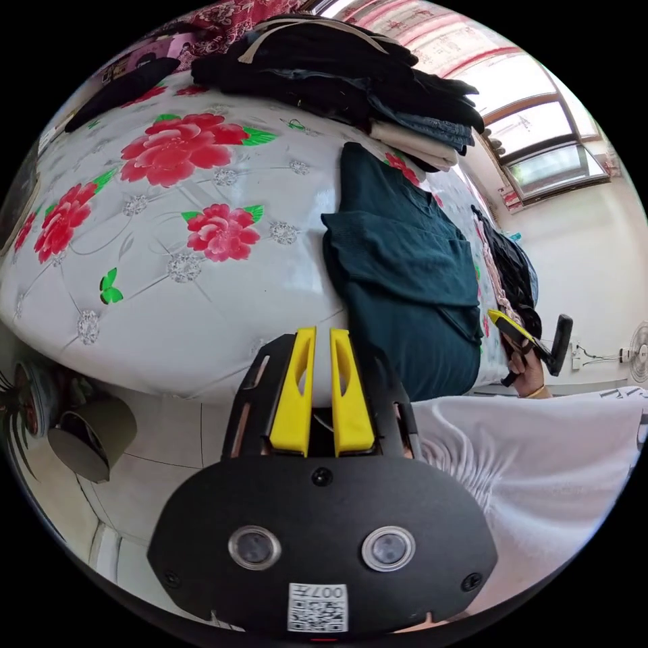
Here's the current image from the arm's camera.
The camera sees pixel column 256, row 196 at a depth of 17.7 cm.
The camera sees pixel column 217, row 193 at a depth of 15.5 cm.
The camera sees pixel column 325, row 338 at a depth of 19.3 cm.
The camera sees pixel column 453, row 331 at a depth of 32.9 cm.
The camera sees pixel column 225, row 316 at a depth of 14.8 cm.
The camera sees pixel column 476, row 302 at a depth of 37.1 cm.
